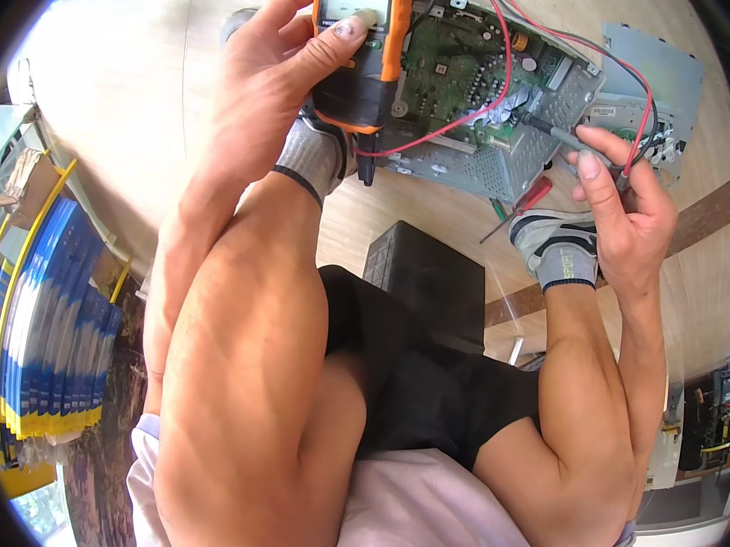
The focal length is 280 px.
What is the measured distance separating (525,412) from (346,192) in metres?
0.433

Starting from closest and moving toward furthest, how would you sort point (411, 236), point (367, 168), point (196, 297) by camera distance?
point (196, 297)
point (367, 168)
point (411, 236)

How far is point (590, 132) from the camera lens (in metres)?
0.121

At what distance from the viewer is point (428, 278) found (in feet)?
1.602

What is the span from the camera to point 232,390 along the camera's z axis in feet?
0.423

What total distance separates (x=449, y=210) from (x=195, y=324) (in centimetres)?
40.5

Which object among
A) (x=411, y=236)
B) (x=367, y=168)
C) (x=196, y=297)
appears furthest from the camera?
(x=411, y=236)

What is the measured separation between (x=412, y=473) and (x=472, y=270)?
1.395 feet

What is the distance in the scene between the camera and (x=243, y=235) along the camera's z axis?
18.1 cm

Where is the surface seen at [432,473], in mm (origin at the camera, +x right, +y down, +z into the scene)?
(58, 178, 197)

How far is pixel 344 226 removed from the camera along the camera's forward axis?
53.3 centimetres

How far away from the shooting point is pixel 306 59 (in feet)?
0.367

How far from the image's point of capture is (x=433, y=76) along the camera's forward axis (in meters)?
0.237

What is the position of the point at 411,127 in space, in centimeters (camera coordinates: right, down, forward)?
(5.2, -17.0, 29.1)

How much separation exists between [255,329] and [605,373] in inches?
12.63

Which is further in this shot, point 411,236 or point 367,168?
point 411,236

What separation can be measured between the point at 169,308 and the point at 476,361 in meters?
0.402

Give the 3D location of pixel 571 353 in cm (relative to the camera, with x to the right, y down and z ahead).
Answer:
(21.2, 8.2, 22.2)

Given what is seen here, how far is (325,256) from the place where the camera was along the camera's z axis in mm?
667

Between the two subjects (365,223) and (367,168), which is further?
(365,223)

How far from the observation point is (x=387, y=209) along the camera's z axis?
477 mm

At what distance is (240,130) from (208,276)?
90 mm

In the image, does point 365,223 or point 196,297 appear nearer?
point 196,297
